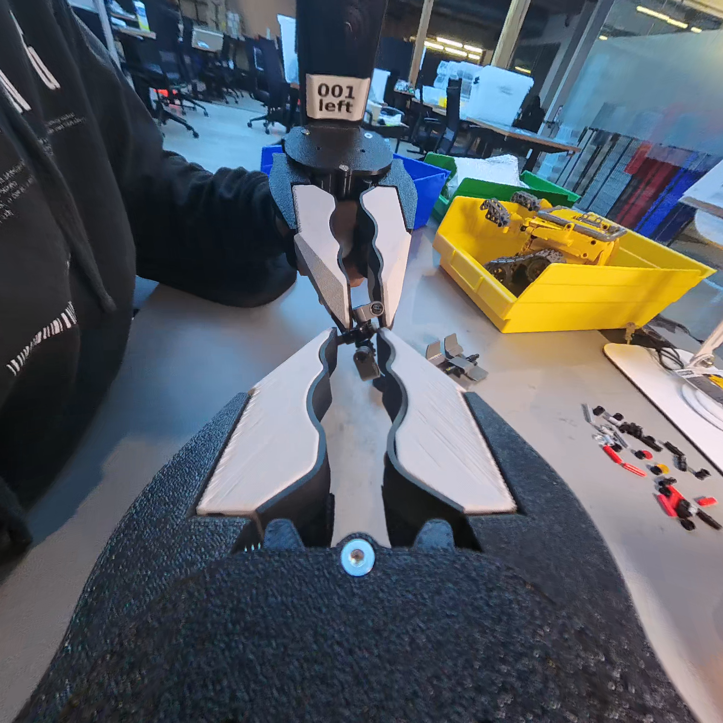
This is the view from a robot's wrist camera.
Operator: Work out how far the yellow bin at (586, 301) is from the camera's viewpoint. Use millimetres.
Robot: 374 millimetres
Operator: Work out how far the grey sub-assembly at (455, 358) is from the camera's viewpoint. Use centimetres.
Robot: 31.7 centimetres
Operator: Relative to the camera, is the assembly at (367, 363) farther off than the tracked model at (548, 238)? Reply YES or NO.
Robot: NO
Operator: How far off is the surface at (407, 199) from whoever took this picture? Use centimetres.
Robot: 19.5 centimetres
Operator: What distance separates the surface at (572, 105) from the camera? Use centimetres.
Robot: 455.5 centimetres
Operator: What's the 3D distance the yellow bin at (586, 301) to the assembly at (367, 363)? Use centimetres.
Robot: 36.5 centimetres
